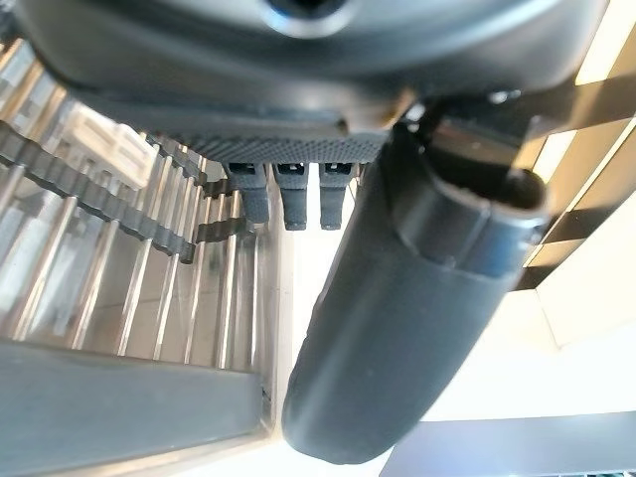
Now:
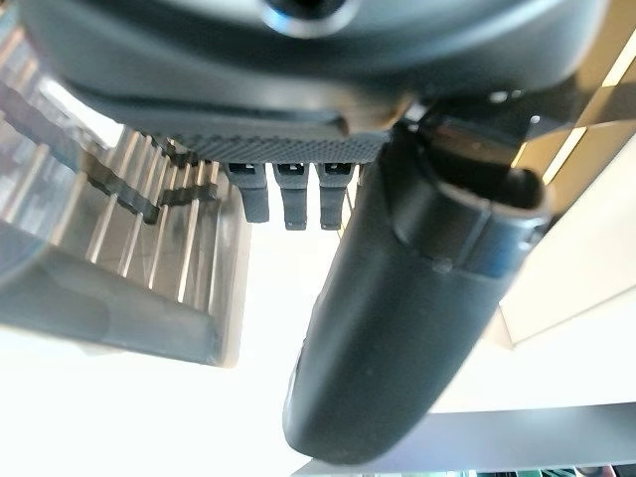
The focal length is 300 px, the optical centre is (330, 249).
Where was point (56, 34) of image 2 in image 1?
on the gripper
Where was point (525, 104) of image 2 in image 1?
on the gripper
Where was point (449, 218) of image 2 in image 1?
on the gripper
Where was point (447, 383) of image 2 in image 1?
on the gripper
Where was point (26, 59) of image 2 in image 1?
[43, 103]
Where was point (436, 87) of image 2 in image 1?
on the gripper
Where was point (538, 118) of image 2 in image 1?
on the gripper
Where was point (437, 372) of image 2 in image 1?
on the gripper
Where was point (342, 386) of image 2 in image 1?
on the gripper
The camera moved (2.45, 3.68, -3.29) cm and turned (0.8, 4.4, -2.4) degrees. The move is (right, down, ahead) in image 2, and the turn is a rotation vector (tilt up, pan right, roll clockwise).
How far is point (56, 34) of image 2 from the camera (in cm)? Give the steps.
Match in image 1: it moves with the camera, so can't triangulate
Estimated depth ~ 4.2 cm
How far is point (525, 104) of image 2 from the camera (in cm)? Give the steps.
Match in image 1: it moves with the camera, so can't triangulate
Estimated depth ~ 5.1 cm
